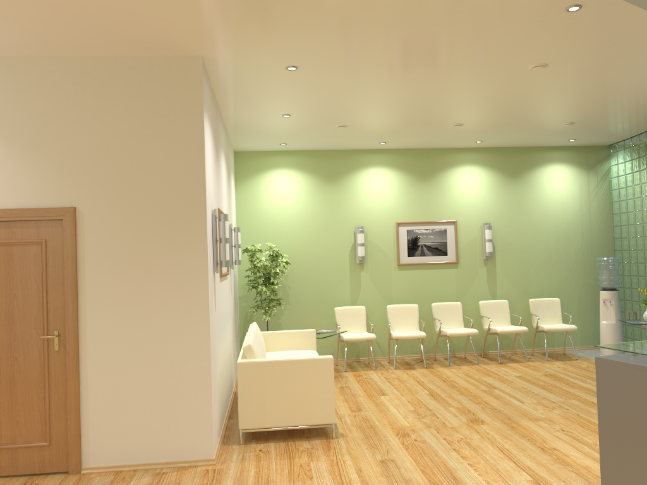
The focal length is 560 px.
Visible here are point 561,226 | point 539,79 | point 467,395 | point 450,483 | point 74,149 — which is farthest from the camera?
point 561,226

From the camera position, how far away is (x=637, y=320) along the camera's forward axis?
25.9 feet

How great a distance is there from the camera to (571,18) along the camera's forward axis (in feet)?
13.6

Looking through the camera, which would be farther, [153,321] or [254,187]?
[254,187]

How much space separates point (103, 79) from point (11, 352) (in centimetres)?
230

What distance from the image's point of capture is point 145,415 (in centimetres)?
451

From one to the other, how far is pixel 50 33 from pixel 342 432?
163 inches

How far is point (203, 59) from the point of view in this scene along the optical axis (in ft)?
15.4

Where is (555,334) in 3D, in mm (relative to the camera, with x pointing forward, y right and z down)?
(9119, 3779, 1496)

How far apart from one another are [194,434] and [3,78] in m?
3.25

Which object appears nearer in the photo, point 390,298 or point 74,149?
point 74,149

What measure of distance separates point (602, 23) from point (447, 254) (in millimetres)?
5092

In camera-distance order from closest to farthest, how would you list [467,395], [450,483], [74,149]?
[450,483]
[74,149]
[467,395]

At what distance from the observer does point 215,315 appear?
5.08 m

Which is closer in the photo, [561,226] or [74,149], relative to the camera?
[74,149]

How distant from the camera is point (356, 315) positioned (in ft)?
28.3

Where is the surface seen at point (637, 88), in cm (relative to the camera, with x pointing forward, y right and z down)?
(604, 338, -166)

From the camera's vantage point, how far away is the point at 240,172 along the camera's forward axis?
8721 millimetres

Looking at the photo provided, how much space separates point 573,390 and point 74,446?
209 inches

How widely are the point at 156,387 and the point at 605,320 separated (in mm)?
6724

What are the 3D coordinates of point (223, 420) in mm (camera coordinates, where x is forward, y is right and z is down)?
(5497, -982, 1751)

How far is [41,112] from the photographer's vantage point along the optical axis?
450cm

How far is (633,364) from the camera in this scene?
8.93 feet
